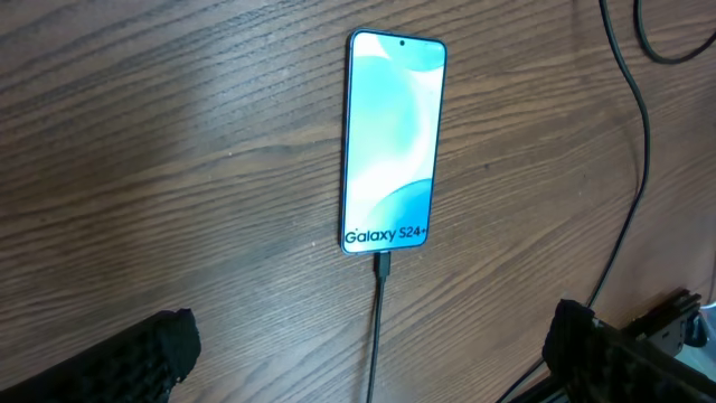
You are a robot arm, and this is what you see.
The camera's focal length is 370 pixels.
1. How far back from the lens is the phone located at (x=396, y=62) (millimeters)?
Approximately 249 mm.
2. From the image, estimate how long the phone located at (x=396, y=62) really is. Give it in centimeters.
Approximately 15.7 cm.
